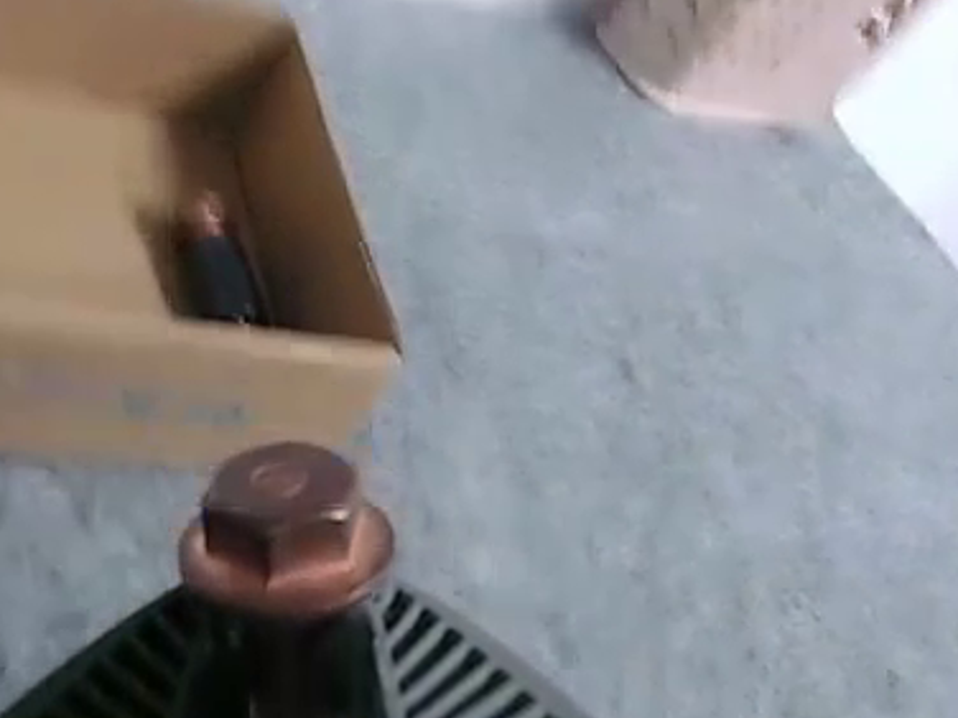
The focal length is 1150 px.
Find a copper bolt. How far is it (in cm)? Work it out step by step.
Pixel: (289, 530)
Endpoints: (202, 503), (388, 565)
Apparent span = sqrt((388 - 202)**2 + (565 - 503)**2) = 196 px
True span ~ 2.0 cm
Depth = focal length * true span / apparent span = 1150 * 2.0 / 196 = 11.7 cm
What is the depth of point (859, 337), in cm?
49.2
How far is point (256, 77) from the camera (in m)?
0.38
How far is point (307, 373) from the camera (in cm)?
26.8
